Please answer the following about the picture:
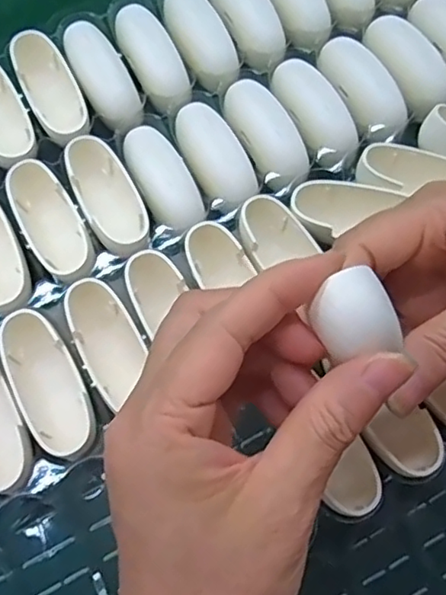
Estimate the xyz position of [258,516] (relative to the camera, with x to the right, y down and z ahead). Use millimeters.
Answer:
(10, 60, 164)

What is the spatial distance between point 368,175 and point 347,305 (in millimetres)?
130

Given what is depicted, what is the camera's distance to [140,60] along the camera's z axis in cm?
32.5

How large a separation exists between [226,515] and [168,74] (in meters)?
0.249

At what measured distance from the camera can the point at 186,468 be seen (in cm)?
15.9

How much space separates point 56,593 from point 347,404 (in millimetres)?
165

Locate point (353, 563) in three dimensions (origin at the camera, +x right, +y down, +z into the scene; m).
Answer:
(0.056, 0.115, 0.260)

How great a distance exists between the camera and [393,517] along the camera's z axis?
0.264m

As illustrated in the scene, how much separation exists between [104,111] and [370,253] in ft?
0.598

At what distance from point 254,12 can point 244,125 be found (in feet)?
0.255

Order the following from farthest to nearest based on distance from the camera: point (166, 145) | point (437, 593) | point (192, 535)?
point (166, 145) → point (437, 593) → point (192, 535)

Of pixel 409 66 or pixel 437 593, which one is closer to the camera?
pixel 437 593

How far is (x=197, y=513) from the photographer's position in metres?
0.158

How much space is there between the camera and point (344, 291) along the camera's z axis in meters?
0.173

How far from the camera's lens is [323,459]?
17.0 cm

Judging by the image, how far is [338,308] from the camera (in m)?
0.174

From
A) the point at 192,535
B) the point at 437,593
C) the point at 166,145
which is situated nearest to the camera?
the point at 192,535

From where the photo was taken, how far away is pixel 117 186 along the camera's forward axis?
1.036ft

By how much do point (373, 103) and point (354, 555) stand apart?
0.225 meters

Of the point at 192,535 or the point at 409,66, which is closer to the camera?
the point at 192,535

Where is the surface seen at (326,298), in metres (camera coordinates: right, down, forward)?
(0.030, 0.000, 0.174)

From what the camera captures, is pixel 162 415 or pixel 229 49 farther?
pixel 229 49

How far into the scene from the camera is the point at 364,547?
0.857 ft
